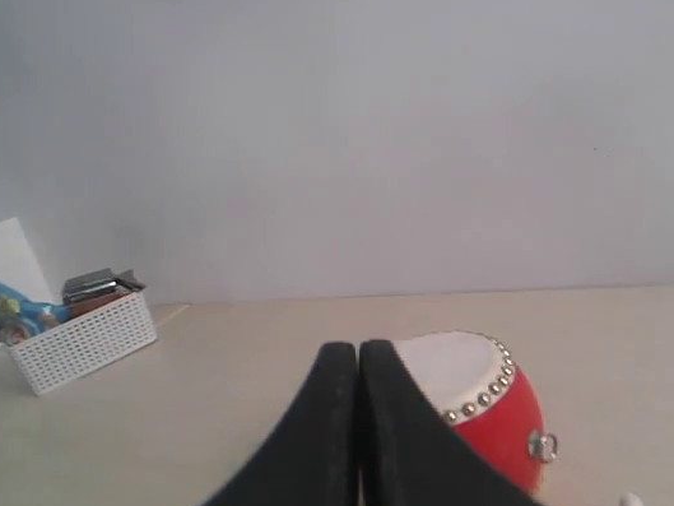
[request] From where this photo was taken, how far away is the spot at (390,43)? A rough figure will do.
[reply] Approximately 0.68 m.
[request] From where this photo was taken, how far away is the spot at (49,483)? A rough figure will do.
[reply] Approximately 0.68 m.
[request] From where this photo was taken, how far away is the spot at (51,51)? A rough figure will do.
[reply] Approximately 0.97 m.
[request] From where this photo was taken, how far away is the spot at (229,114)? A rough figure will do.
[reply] Approximately 0.85 m.
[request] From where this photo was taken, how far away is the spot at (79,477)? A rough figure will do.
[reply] Approximately 0.68 m.
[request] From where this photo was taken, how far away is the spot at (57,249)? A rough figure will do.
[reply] Approximately 1.22 m.
